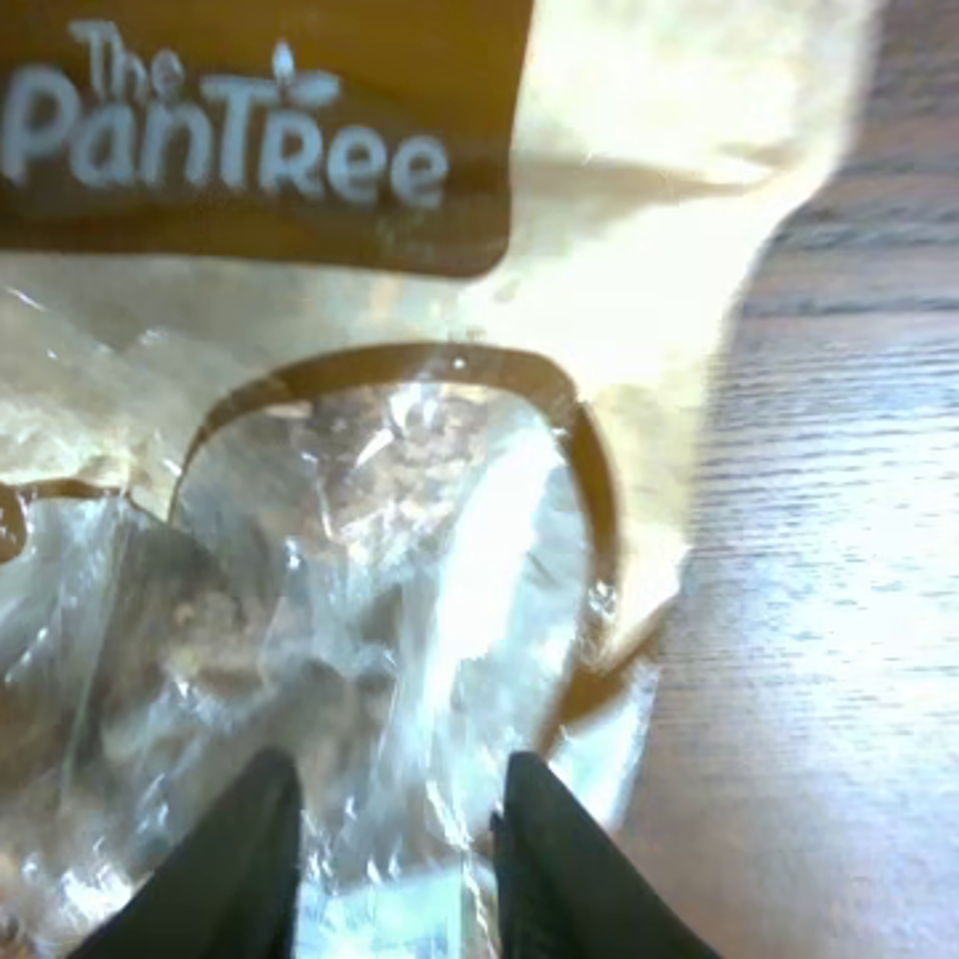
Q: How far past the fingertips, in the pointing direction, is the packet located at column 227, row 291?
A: 6.3 cm
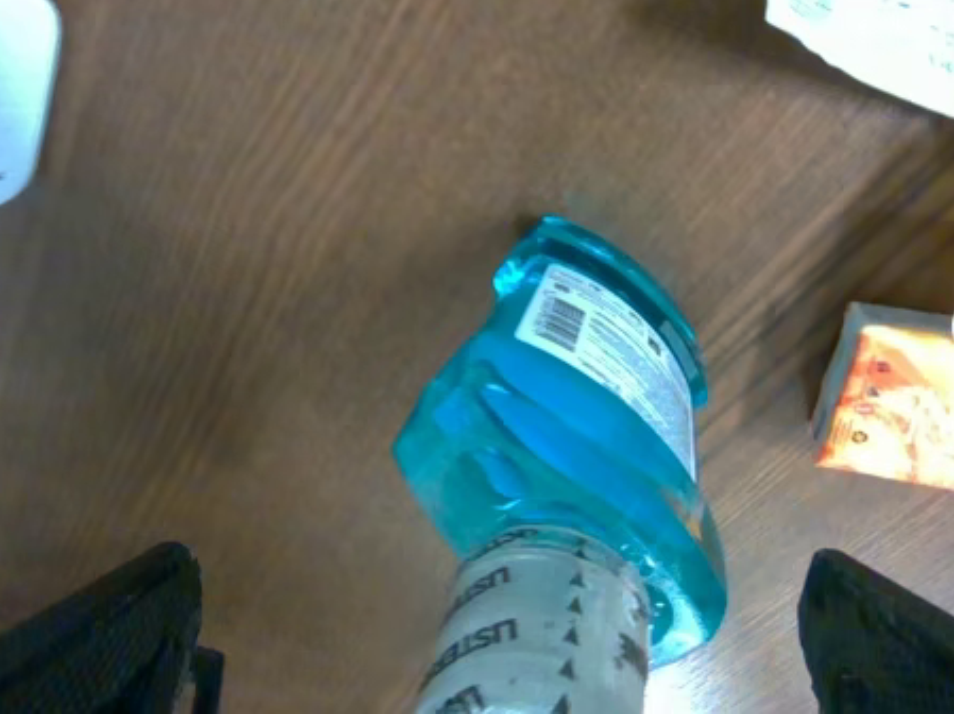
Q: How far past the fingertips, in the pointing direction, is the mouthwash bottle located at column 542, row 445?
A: 3.2 cm
